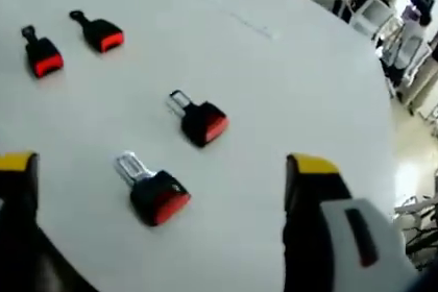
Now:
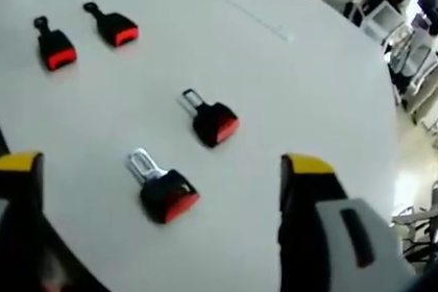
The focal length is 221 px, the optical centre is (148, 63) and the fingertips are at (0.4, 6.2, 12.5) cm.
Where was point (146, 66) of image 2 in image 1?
[132, 70]
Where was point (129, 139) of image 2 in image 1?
[118, 143]
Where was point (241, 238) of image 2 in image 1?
[236, 238]
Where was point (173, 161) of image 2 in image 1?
[162, 162]
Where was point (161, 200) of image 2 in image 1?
[151, 202]
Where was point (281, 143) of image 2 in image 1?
[273, 141]
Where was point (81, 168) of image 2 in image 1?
[71, 172]
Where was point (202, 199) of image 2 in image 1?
[194, 200]
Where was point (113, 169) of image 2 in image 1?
[102, 172]
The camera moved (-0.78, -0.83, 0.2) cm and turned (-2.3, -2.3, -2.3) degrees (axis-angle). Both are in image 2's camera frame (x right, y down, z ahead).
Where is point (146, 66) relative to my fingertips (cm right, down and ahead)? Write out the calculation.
Match in image 1: (132, 70)
Lens distortion: small
Corrected for the turn = (132, 70) rotated by (2.3, 2.3, 2.3) degrees = (141, 61)
Disparity in x = 141 − 146 = -5 px, too small to triangulate
Estimated depth ≈ 35.4 cm
Right of the camera = (x − centre x) × depth / focal length = (146 − 148) × 35.4 / 221 = -0.3 cm
Down from the camera = (y − centre y) × depth / focal length = (66 − 63) × 35.4 / 221 = 0.5 cm
Offset = (right, down, depth) − fingertips = (-0.3, 0.5, 35.4) − (0.4, 6.2, 12.5) = (-0.7, -5.7, 22.9) cm
Between the fingers? no
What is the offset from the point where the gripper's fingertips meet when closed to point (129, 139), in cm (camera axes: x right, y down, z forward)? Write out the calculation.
Match in image 1: (118, 143)
Lens distortion: small
Corrected for the turn = (118, 143) rotated by (2.3, 2.3, 2.3) degrees = (124, 132)
Disparity in y = 132 − 139 = -7 px, too small to triangulate
Estimated depth ≈ 26.2 cm
Right of the camera ≈ -2.3 cm
Down from the camera ≈ 9.4 cm
Offset = (right, down, depth) − fingertips = (-2.3, 9.4, 26.2) − (0.4, 6.2, 12.5) = (-2.7, 3.2, 13.7) cm
Between the fingers? no
